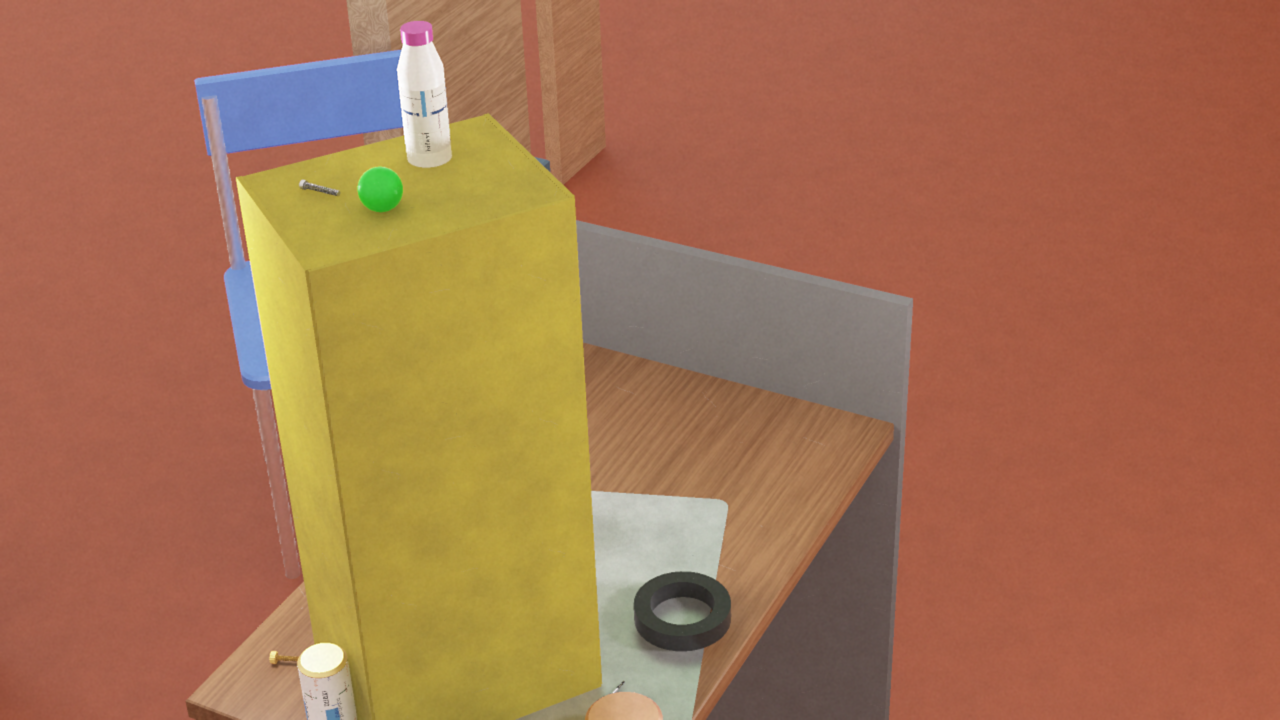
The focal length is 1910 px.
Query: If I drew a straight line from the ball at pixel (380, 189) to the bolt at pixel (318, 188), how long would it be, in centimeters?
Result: 9
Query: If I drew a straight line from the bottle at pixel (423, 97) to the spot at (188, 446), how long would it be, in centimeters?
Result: 228
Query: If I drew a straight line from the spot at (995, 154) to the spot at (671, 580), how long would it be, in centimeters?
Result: 288
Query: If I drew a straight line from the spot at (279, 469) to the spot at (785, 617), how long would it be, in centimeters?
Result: 107
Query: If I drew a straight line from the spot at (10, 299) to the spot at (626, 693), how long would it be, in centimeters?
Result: 281
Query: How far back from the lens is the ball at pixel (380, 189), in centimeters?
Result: 179
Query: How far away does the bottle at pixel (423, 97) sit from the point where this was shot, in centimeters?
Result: 184
